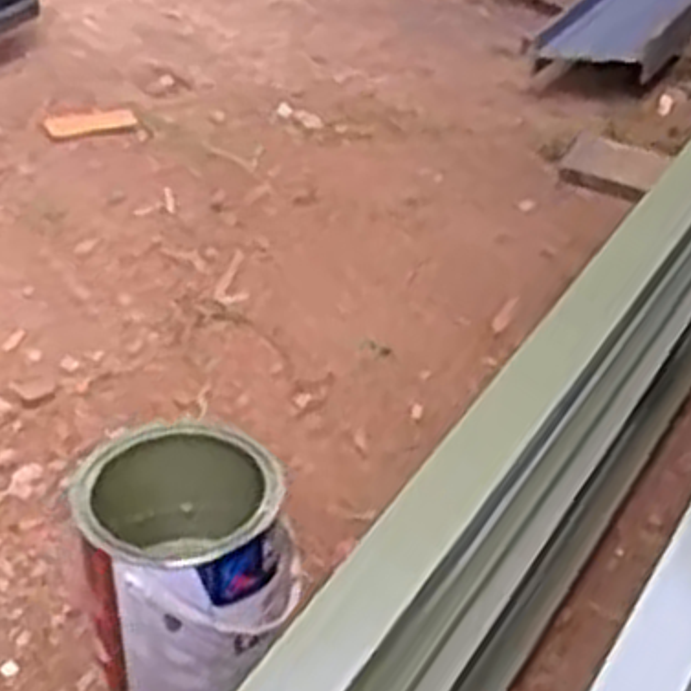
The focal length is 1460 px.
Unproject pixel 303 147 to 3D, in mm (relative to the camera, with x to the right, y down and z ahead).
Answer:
(-58, -276, 2039)

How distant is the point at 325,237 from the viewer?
1876 mm

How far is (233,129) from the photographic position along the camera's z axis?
6.605 ft

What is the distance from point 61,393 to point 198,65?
0.798 metres

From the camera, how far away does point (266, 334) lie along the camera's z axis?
1.693 meters

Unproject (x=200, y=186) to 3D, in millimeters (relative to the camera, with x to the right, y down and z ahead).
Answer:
(-187, -208, 1917)

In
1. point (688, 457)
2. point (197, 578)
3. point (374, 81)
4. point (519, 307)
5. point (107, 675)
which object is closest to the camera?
point (197, 578)

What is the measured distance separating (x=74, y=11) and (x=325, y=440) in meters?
1.081

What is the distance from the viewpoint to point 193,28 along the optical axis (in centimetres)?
232.0

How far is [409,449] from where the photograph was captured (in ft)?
5.098

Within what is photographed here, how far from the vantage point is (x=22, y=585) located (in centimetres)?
134.3

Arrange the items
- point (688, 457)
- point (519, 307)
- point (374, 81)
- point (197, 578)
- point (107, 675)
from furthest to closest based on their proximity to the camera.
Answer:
point (374, 81)
point (519, 307)
point (688, 457)
point (107, 675)
point (197, 578)

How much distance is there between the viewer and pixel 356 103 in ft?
7.087

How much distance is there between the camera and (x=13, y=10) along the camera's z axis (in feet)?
6.917

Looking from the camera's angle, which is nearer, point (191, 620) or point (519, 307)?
point (191, 620)

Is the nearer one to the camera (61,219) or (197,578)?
(197,578)

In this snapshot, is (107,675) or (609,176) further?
(609,176)

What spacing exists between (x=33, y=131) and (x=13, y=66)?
16.4 cm

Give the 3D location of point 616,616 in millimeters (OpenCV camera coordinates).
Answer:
(261, 261, 1398)

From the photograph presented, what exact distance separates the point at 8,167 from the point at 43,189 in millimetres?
75

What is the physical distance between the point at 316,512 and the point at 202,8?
1189mm

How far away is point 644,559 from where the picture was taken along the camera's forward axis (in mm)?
1450

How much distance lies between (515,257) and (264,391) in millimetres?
422
